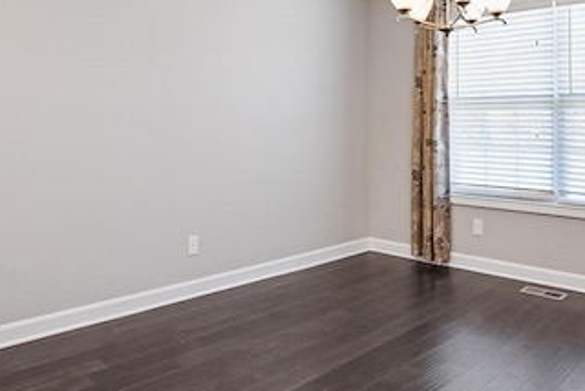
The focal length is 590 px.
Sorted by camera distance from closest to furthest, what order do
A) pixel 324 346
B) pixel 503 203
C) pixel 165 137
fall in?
pixel 324 346 < pixel 165 137 < pixel 503 203

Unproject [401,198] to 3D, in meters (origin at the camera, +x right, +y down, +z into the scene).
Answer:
(0.98, 0.02, 5.24)

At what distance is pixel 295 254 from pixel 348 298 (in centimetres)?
88

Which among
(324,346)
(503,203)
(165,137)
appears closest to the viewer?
(324,346)

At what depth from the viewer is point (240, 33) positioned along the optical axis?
4246 mm

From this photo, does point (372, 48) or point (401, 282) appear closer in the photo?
point (401, 282)

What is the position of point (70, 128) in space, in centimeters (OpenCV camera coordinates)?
(-128, -39, 343)

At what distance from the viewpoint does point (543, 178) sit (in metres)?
4.37

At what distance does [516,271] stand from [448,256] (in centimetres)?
57

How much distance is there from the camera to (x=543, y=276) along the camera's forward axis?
4372mm

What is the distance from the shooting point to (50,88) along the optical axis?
333 cm

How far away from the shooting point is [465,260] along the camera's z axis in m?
4.82

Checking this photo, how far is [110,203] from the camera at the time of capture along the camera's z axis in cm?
366

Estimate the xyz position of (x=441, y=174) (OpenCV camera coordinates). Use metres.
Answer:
(1.25, -0.18, 4.83)

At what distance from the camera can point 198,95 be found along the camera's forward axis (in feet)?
13.2

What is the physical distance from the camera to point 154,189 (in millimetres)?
3866

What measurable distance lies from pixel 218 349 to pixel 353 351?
2.36 ft

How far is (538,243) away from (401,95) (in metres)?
1.71

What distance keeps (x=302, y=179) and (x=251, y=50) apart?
1160 millimetres

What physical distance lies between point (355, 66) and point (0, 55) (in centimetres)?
300

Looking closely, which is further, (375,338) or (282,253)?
(282,253)

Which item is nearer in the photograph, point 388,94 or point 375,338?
point 375,338

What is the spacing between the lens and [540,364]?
3.01 meters
